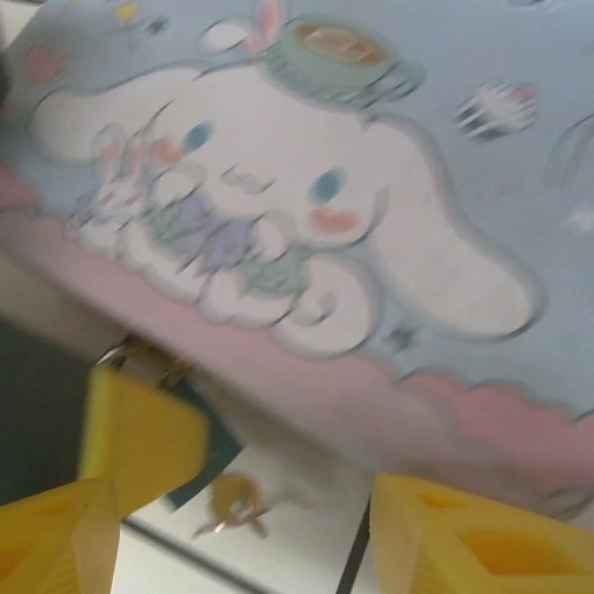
Relative to the gripper, is the pastel blue cartoon tin @ (503,126) on the left side?
[1] No [2] Yes
[1] No
Versus the pastel blue cartoon tin @ (503,126), is the padlock further right or further left in the image?
[1] left [2] right
[1] left
Considering only the image's vertical axis, to reach the padlock, which way does the pastel blue cartoon tin @ (503,126) need to move?
[1] down [2] up
[1] down
Is a 0.024 m forward movement of the gripper going to overshoot the pastel blue cartoon tin @ (503,126) with the fingertips?
[1] Yes [2] No
[2] No
Would a 0.04 m forward shift leave the gripper's fingertips beyond the padlock?
[1] Yes [2] No
[2] No
